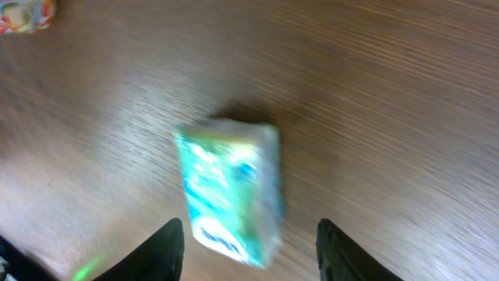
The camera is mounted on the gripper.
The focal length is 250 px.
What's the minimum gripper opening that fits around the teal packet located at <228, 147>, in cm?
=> I'd put it at 5.1 cm.
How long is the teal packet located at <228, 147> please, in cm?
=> My estimate is 7.3 cm.
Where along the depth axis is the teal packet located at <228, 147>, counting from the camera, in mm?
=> The teal packet located at <228, 147> sits about 111 mm away.
